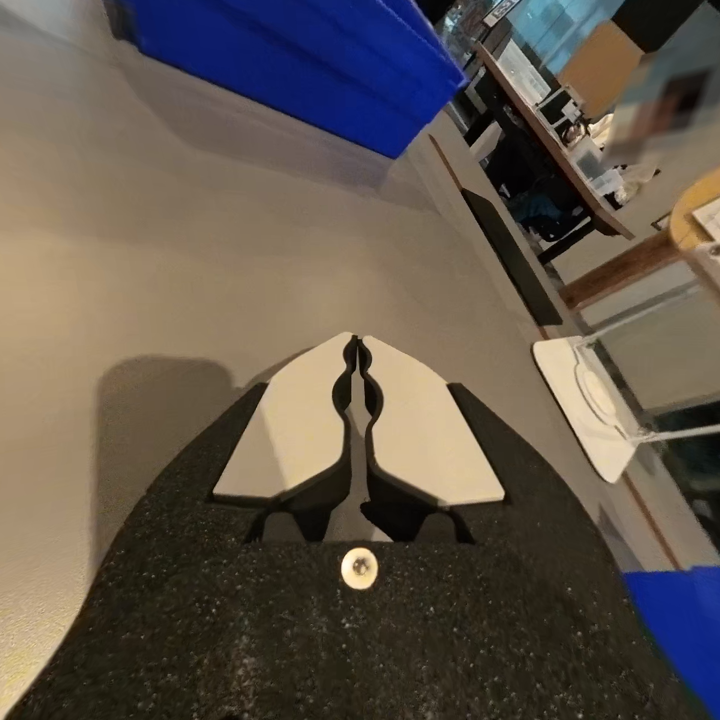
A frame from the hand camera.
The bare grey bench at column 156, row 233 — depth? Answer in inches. 6.2 inches.
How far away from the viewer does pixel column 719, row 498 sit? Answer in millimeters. 2303 millimeters.
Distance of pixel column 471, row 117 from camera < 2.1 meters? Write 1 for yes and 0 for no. 0
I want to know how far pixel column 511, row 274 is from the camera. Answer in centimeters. 43.9 centimeters.
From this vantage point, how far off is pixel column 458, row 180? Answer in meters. 0.493 meters.
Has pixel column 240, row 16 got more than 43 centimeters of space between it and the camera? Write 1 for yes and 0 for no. 0
